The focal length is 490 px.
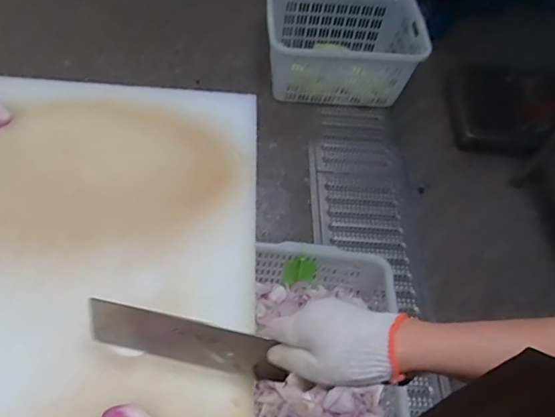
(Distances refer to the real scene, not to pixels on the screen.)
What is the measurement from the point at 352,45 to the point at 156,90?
1.485 m

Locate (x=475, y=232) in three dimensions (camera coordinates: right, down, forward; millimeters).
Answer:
(613, 77, 1629)

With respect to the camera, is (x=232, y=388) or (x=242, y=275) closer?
(x=232, y=388)

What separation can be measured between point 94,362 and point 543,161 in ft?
5.453

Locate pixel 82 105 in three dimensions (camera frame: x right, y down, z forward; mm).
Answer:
(-292, -153, 708)

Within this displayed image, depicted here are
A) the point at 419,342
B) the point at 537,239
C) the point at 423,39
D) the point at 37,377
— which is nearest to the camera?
the point at 419,342

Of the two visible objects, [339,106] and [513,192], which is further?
[339,106]

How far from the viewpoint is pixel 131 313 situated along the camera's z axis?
1.469ft

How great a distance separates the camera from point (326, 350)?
0.421 metres

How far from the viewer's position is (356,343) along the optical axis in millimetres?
421

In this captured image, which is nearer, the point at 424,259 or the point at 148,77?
the point at 424,259

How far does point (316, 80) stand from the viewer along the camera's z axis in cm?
182.6

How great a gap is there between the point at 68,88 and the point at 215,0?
1162mm

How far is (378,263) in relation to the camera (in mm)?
1057

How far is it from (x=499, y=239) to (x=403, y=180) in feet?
1.159

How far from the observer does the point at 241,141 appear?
0.704 metres

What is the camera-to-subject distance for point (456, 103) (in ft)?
6.068

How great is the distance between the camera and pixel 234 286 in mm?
615

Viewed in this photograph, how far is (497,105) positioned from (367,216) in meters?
0.615

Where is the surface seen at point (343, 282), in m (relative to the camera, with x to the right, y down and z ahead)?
(0.139, 0.162, 1.088)

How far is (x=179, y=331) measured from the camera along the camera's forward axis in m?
0.461

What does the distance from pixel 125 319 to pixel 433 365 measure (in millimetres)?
276

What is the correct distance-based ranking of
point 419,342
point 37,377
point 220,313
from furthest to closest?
1. point 220,313
2. point 37,377
3. point 419,342
